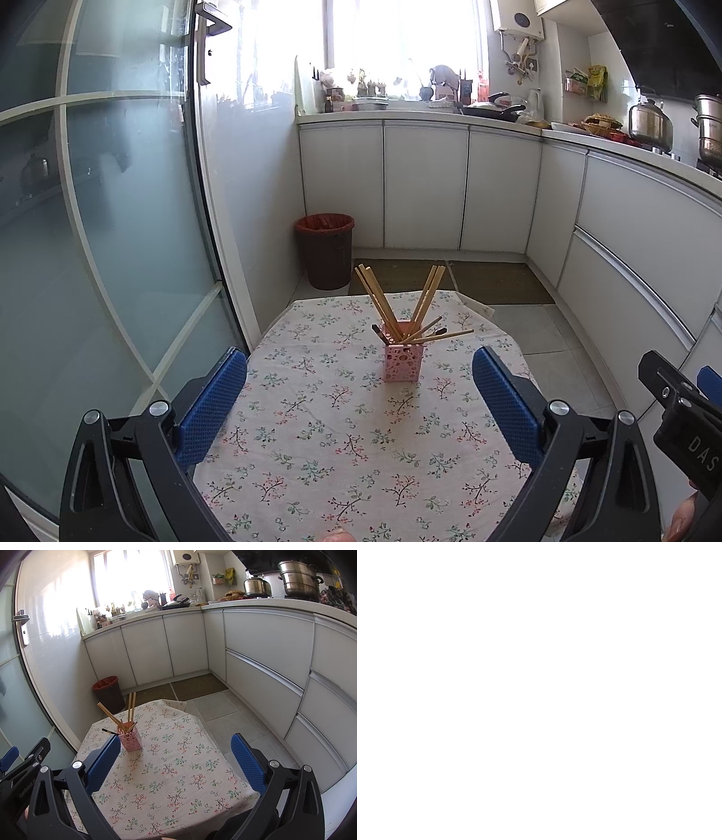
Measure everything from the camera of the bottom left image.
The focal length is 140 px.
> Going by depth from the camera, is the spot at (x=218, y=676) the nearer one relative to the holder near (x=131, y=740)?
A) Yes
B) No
B) No
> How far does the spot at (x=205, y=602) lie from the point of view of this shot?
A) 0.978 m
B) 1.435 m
B) 1.435 m
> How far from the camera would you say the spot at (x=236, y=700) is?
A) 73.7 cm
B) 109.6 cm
B) 109.6 cm
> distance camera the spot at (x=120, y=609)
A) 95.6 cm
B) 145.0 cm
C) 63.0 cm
B) 145.0 cm
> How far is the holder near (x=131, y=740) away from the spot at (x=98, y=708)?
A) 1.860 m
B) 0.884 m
B) 0.884 m
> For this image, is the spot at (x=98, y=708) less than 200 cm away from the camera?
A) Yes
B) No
A) Yes
